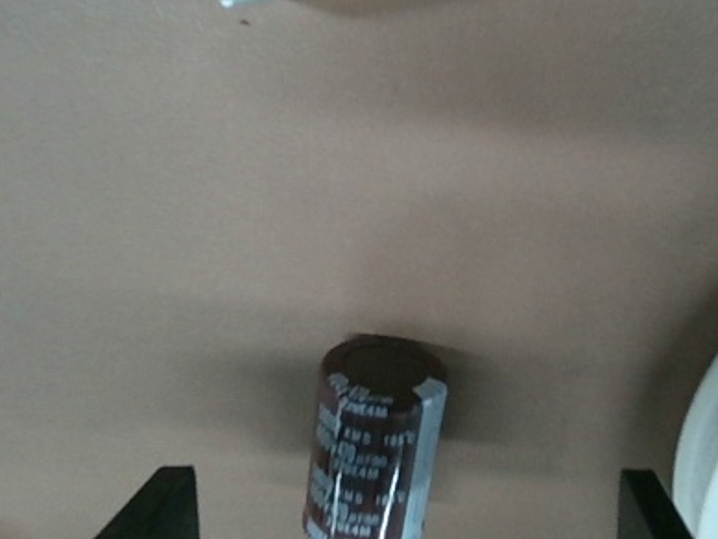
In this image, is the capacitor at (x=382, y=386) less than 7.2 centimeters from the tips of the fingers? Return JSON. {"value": true}
